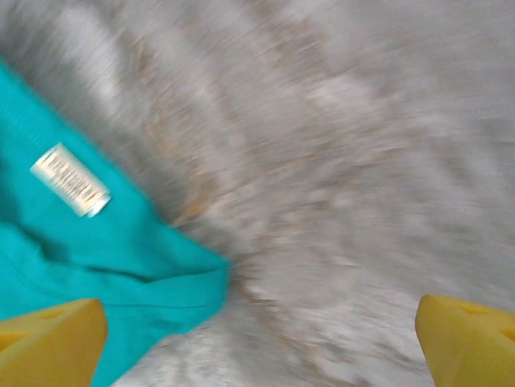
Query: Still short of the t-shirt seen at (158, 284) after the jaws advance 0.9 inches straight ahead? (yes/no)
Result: yes
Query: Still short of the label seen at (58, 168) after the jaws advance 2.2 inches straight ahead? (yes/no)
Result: yes
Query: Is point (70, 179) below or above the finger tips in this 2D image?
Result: above
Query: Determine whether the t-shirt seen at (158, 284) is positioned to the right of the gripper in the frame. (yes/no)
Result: no
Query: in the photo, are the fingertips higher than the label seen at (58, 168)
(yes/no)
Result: no
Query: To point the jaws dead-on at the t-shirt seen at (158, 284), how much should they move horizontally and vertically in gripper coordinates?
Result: 2.0 inches left, 1.4 inches down
